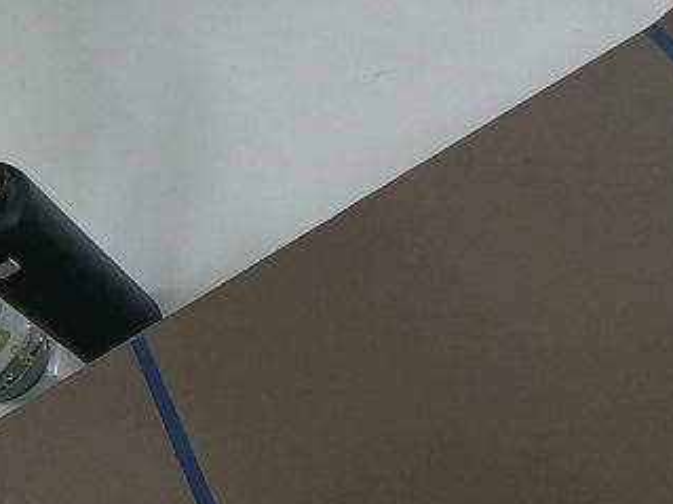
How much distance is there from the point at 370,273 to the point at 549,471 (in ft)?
0.588

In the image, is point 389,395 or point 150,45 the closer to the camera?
point 389,395

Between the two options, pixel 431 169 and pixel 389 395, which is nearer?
pixel 389 395

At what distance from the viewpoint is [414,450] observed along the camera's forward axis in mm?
551

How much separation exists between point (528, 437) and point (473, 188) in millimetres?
179

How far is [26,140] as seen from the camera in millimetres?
966

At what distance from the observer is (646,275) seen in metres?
0.561

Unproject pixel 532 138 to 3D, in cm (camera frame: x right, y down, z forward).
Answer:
(12.8, -7.5, 64.2)

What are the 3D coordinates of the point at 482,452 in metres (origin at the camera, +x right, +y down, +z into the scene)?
(0.081, 0.112, 0.537)

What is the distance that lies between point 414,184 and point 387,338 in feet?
0.373

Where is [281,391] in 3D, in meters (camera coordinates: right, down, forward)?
(-0.033, 0.085, 0.603)

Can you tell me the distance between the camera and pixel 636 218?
0.584 metres

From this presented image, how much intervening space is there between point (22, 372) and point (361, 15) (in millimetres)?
423

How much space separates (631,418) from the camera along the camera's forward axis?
1.696 ft

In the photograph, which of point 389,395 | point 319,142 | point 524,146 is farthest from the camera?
point 319,142

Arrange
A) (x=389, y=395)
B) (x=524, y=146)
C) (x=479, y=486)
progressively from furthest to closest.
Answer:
(x=524, y=146) > (x=389, y=395) > (x=479, y=486)

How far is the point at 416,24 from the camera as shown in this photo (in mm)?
884

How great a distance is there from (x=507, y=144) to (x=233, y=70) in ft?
1.175

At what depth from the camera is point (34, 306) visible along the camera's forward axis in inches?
26.71

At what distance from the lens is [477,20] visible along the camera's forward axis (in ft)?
2.832

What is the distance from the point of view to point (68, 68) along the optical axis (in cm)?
100.1

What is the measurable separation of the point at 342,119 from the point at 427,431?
0.368 m
